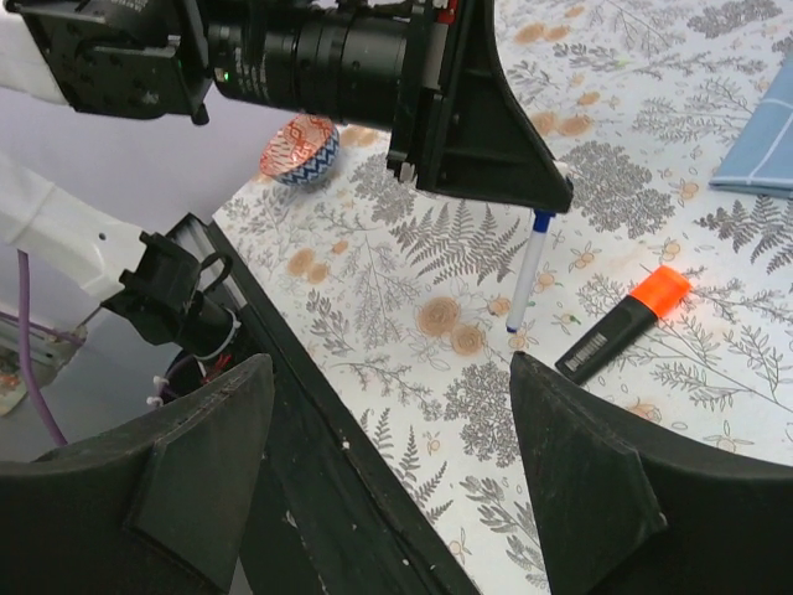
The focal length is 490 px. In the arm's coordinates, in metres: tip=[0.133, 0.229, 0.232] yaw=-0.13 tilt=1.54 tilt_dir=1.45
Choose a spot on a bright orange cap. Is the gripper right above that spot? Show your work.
Bright orange cap: at (664, 288)
Going straight down, the gripper lands at: (561, 524)
Error right in the image: about 0.103 m
Error up in the image: about 0.137 m
Image right, in the arm's axes = (cos(yaw), sin(yaw)) = (cos(-0.13), sin(-0.13)) = (0.992, -0.130)
Image up, in the arm's axes = (-sin(yaw), cos(yaw)) = (0.130, 0.992)
Move = error right * image right + error up * image up = 0.103 * (0.992, -0.130) + 0.137 * (0.130, 0.992) = (0.120, 0.123) m
Target = tip + move = (0.133, 0.229) + (0.120, 0.123) = (0.253, 0.352) m
Length of the move = sqrt(0.120^2 + 0.123^2) = 0.172 m
Lined up (within 0.02 m)? 0.172 >= 0.02, so no
